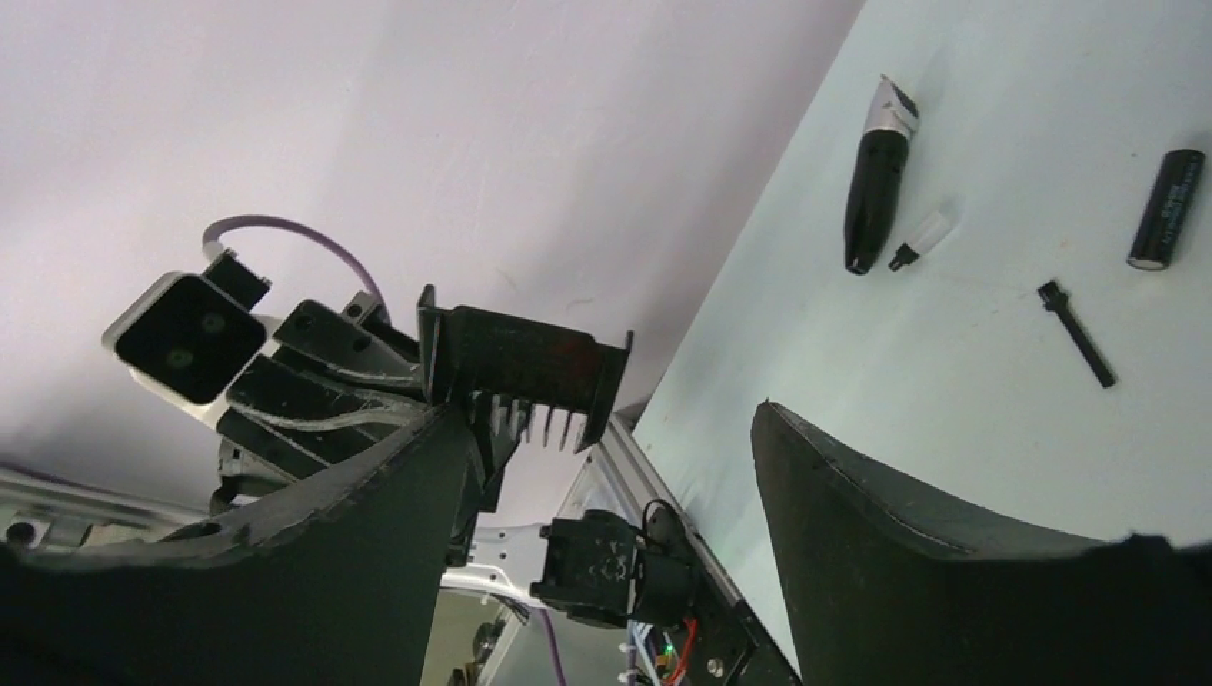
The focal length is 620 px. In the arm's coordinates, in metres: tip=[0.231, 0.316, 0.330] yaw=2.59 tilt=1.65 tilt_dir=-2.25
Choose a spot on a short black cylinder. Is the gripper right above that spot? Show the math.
Short black cylinder: pixel (1168, 207)
Going straight down, the gripper lands at: (609, 416)
Error right in the picture ~ 0.118 m
Error up in the picture ~ 0.196 m
Picture right, in the arm's axes = (cos(yaw), sin(yaw)) = (cos(2.59), sin(2.59)) = (-0.852, 0.524)
Picture up, in the arm's axes = (-sin(yaw), cos(yaw)) = (-0.524, -0.852)
Move = error right * picture right + error up * picture up = 0.118 * (-0.852, 0.524) + 0.196 * (-0.524, -0.852) = (-0.203, -0.105) m
Target = tip + move = (0.231, 0.316) + (-0.203, -0.105) = (0.028, 0.211) m
Length of the move = sqrt((-0.203)**2 + (-0.105)**2) = 0.229 m
Lined up (within 0.02 m)? 0.229 >= 0.02, so no
